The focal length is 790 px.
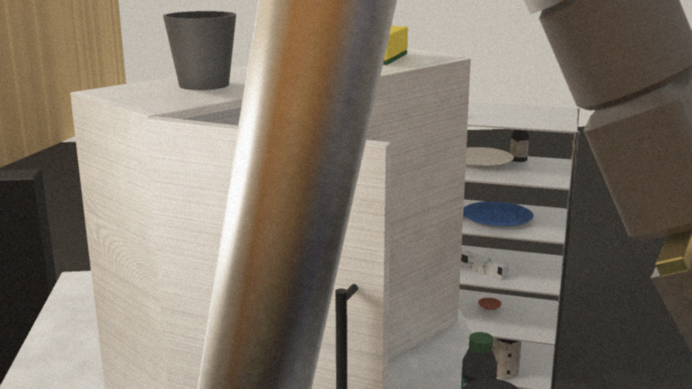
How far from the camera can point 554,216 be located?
8.293 ft

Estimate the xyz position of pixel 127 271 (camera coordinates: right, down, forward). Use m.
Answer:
(-0.249, 0.087, 0.898)

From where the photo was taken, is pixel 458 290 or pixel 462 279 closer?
pixel 458 290

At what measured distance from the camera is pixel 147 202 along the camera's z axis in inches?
32.56

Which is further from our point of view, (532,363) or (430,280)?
(532,363)

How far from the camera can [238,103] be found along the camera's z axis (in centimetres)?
86.4

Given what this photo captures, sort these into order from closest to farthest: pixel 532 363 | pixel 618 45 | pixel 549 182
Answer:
pixel 618 45 → pixel 549 182 → pixel 532 363

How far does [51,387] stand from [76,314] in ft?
0.709

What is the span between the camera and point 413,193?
1098 millimetres

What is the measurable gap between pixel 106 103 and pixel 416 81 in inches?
16.06

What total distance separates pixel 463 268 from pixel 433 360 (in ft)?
4.659

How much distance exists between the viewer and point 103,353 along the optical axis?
0.998 m

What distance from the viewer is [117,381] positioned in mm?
987

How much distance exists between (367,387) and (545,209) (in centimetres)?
193.6

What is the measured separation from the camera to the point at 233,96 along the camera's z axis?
0.875 meters

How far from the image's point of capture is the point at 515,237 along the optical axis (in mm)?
2361

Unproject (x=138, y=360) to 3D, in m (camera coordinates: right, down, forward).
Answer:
(-0.244, 0.195, 0.930)

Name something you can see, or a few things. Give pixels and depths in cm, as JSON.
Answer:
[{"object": "cup", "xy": [201, 47], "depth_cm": 88.7}, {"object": "bottle", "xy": [479, 359], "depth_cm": 97.9}]
